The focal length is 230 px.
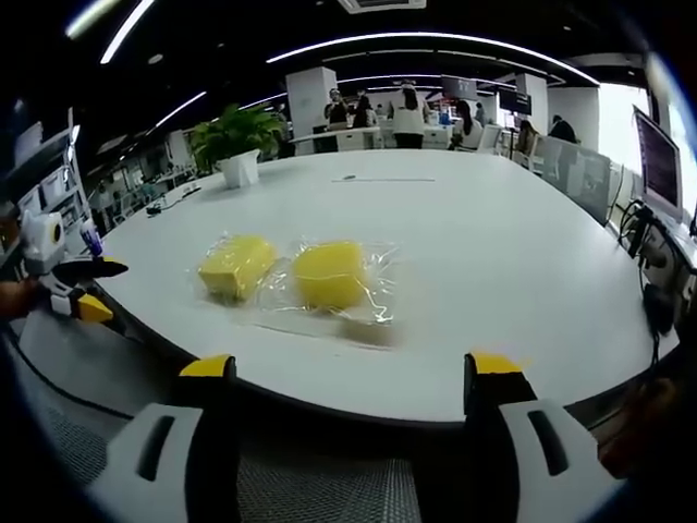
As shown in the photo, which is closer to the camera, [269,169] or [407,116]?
[269,169]

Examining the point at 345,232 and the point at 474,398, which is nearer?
the point at 474,398

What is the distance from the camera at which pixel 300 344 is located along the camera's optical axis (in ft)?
0.653

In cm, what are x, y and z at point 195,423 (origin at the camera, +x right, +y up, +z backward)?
(-5.2, -5.6, -4.8)

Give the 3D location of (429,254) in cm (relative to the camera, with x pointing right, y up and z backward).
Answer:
(10.5, 0.4, -29.2)

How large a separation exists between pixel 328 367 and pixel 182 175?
6.089m

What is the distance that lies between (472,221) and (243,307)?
1.229 feet

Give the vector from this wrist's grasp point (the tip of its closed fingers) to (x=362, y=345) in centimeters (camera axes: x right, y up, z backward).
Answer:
(-0.1, -2.3, -6.5)

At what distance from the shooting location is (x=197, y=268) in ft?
1.098

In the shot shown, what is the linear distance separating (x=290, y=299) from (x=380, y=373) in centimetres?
13.4

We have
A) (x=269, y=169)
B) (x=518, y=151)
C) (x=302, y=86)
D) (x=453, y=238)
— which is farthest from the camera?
(x=302, y=86)

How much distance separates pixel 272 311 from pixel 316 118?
5829 mm

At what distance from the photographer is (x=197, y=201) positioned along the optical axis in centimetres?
78.0

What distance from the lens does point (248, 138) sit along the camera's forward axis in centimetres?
68.5

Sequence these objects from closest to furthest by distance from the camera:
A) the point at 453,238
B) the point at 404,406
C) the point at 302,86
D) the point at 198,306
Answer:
the point at 404,406 < the point at 198,306 < the point at 453,238 < the point at 302,86

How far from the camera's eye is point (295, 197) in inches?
21.91

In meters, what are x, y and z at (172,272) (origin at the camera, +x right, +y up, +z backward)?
(-0.332, -0.030, -0.334)

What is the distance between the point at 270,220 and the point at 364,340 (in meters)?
0.348

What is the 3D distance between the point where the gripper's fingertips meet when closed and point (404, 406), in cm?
6.3

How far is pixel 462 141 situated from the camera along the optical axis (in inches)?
88.53

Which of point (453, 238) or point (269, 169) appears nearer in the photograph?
point (453, 238)

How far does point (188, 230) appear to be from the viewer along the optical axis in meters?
0.502

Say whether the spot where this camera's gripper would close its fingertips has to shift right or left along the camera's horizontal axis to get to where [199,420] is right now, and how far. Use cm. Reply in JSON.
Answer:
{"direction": "left", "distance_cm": 6.3}

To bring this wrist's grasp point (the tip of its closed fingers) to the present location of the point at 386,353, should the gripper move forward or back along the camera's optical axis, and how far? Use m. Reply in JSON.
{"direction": "forward", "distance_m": 0.055}

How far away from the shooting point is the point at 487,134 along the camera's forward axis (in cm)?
198.2

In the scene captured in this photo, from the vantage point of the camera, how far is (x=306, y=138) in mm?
3259

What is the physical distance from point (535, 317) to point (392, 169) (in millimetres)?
618
